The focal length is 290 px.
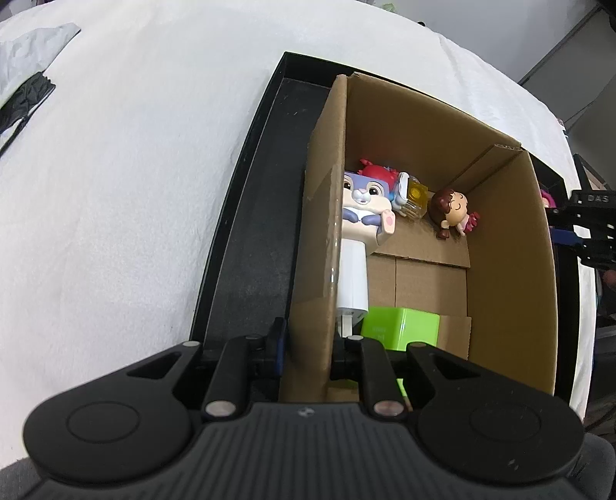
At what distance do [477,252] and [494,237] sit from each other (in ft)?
0.078

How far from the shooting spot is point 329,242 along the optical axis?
117 millimetres

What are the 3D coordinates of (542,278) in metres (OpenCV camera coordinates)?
(0.161, 0.015, 0.147)

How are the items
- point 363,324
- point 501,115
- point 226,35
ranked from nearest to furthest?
point 363,324, point 226,35, point 501,115

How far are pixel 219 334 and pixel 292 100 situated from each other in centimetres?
22.3

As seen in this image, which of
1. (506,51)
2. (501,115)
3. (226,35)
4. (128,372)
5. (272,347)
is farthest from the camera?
(506,51)

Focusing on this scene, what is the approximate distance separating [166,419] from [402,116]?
0.642ft

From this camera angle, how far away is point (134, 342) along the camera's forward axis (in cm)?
17.4

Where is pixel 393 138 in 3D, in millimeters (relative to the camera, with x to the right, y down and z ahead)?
(62, -84, 186)

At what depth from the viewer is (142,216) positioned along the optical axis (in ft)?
0.651

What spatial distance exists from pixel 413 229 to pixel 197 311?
174 mm

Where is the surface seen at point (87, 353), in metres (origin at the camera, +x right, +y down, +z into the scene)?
(-0.165, 0.073, 0.163)

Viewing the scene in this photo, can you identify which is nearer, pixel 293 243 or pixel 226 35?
pixel 293 243

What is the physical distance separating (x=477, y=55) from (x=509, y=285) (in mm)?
1587

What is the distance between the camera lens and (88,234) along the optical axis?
0.185 metres

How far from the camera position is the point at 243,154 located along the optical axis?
0.200m

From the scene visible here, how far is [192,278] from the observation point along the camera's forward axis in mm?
194

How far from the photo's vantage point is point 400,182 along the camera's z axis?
20.7 centimetres

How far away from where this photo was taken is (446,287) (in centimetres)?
22.1

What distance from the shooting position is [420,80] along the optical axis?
0.312 metres

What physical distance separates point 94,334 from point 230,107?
0.229 m

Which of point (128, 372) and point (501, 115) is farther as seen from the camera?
point (501, 115)

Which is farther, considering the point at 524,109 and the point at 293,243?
the point at 524,109
